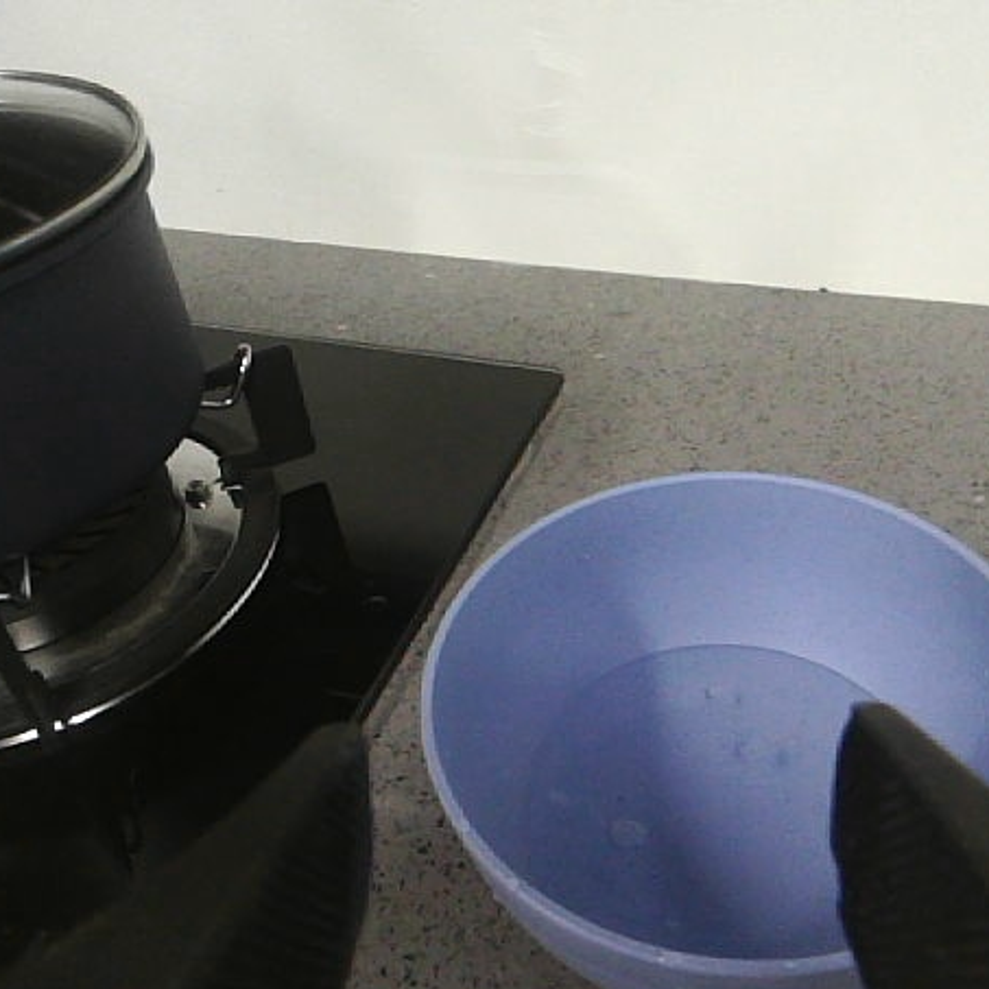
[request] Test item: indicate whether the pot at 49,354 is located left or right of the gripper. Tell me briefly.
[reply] The pot at 49,354? left.
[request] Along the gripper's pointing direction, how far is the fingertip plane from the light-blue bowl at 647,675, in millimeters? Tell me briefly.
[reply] Roughly 183 millimeters.
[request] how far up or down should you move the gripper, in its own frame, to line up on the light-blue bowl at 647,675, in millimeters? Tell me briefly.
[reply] It's 91 millimeters down.
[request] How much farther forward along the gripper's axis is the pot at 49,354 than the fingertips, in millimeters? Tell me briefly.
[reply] Roughly 180 millimeters.
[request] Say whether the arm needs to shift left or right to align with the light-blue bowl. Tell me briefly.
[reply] It's right for the light-blue bowl.
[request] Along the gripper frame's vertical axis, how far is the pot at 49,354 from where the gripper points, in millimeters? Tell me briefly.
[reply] Target offset 8 millimeters up.
